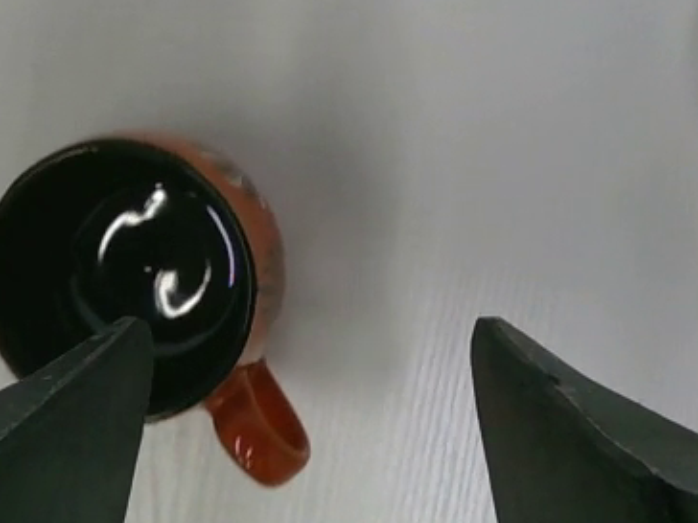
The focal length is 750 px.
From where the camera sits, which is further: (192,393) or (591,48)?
(591,48)

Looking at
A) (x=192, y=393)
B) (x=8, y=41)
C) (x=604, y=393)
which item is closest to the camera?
(x=604, y=393)

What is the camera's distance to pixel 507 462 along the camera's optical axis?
0.125 metres

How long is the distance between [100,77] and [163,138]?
6.3 centimetres

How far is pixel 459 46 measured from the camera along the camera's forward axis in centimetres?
24.7

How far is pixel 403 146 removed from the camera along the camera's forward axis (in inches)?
9.76

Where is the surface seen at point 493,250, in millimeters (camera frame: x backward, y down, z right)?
(-251, -4, 48)

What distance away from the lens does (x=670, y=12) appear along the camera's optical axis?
250mm

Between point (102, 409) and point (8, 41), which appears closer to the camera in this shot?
point (102, 409)

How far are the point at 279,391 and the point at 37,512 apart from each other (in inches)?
4.77

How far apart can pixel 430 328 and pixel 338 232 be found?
44 millimetres

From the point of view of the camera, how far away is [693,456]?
8.5cm

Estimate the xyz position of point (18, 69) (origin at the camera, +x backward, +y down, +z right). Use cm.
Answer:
(-24.1, -6.3, -10.9)

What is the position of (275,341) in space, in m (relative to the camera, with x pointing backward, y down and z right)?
(-0.249, 0.026, -0.025)

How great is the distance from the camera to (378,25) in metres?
0.246

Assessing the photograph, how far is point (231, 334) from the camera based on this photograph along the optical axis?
19.6 cm

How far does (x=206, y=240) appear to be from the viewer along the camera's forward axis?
21.2 cm

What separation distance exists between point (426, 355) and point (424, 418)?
21 millimetres

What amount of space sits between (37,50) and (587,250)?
0.636ft

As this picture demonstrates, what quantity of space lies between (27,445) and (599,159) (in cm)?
21.1

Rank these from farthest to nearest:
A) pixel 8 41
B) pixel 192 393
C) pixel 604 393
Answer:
pixel 8 41 → pixel 192 393 → pixel 604 393

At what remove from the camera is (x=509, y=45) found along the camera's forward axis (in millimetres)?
248

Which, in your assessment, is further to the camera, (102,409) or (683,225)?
(683,225)
